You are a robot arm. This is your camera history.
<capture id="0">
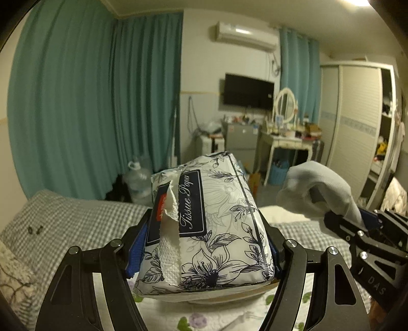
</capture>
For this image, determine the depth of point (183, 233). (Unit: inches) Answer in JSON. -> {"result_in": 3.2}
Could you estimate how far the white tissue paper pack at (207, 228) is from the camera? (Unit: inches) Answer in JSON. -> {"result_in": 3.2}
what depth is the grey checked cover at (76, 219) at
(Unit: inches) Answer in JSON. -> {"result_in": 17.8}
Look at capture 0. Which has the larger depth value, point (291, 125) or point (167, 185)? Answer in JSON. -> {"result": "point (291, 125)"}
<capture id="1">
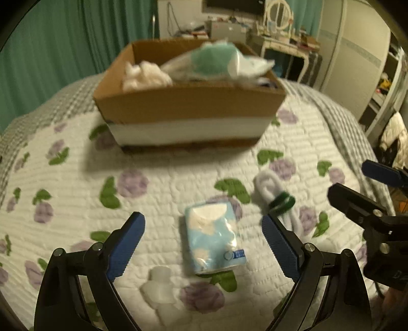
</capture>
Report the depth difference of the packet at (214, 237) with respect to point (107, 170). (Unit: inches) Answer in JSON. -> {"result_in": -1.8}
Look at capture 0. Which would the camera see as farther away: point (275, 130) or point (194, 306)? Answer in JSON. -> {"result": "point (275, 130)"}
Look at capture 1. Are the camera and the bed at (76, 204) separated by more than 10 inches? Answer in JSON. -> {"result": false}
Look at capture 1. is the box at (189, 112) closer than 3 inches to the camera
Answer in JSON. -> {"result": false}
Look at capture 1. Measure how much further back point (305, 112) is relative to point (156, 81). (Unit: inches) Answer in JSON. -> {"result_in": 4.5}
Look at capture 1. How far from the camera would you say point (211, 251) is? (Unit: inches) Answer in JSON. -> {"result_in": 5.5}
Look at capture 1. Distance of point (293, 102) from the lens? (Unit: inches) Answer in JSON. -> {"result_in": 11.4}
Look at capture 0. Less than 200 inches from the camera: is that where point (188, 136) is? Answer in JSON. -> {"result": true}
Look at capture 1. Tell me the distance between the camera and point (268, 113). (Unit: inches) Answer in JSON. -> {"result_in": 7.0}
